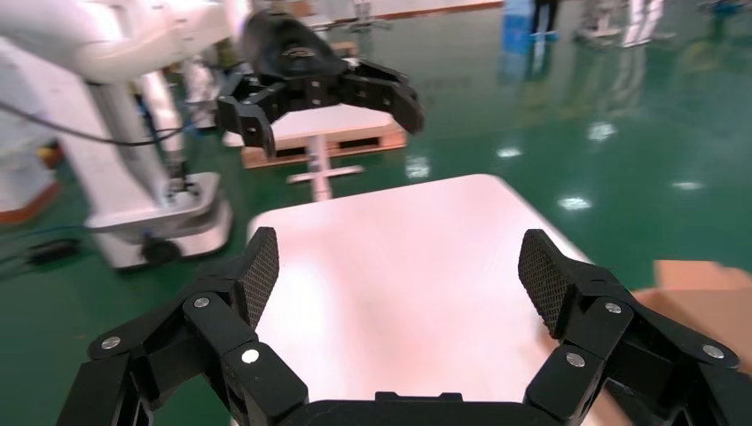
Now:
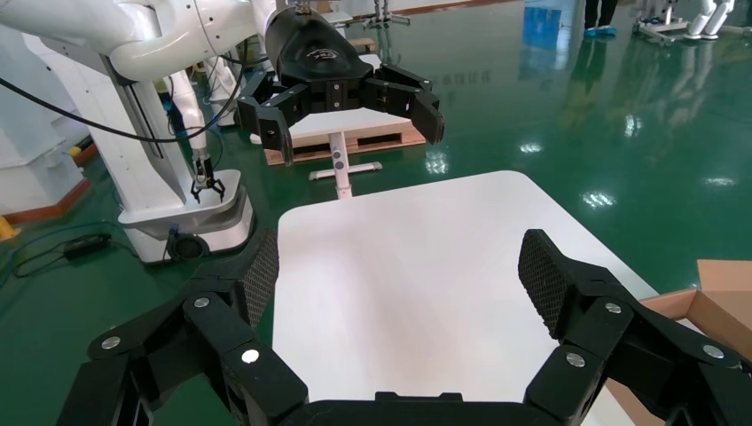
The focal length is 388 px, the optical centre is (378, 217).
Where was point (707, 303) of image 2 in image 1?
[670, 302]
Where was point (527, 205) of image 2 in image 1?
[505, 208]
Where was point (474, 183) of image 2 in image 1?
[450, 186]
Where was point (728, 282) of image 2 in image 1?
[687, 281]
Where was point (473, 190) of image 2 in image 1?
[448, 193]
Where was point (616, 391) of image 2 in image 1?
hidden
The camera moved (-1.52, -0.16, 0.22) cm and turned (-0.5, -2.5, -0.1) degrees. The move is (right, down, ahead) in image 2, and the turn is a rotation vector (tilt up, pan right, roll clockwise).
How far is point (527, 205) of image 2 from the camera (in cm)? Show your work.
Match in image 1: (505, 208)
Lens distortion: small
Without the rotation = (505, 208) rotated by (0.5, 2.5, 0.1) degrees = (524, 205)
Shift in x = 524 - 527 = -3 px, too small to triangulate
Estimated depth ~ 81.8 cm
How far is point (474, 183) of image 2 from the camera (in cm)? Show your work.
Match in image 1: (450, 186)
Lens distortion: small
Without the rotation = (450, 186) rotated by (0.5, 2.5, 0.1) degrees = (468, 182)
Shift in x = 468 - 474 = -6 px, too small to triangulate
Estimated depth ~ 90.8 cm
